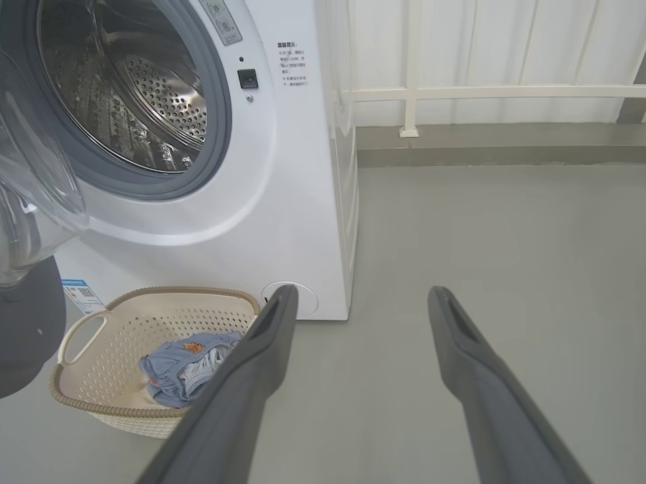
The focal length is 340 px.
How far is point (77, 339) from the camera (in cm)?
50.1
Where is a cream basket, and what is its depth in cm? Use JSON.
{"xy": [118, 349], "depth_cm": 55.4}
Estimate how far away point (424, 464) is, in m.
0.445
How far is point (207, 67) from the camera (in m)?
0.379
